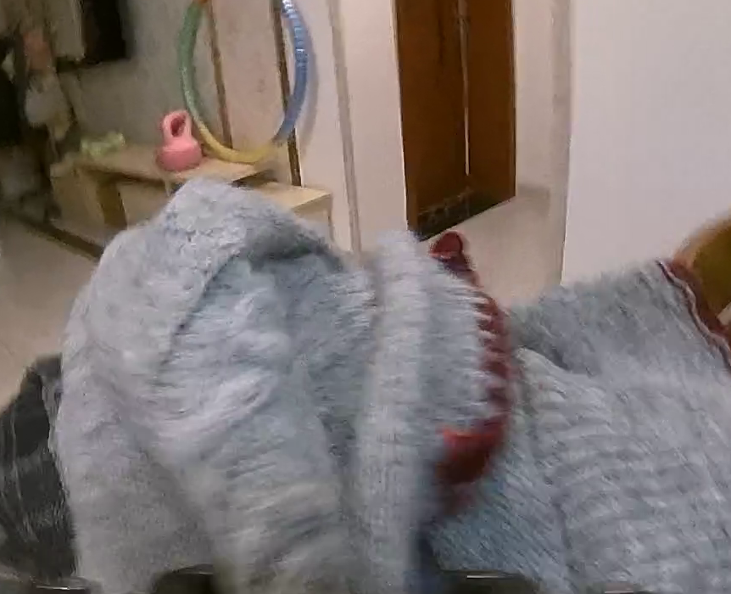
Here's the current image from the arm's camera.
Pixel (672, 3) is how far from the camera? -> 0.7 m.
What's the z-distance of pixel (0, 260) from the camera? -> 3.3 m.
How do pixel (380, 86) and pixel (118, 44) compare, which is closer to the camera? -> Pixel (380, 86).
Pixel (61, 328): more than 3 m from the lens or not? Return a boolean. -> False
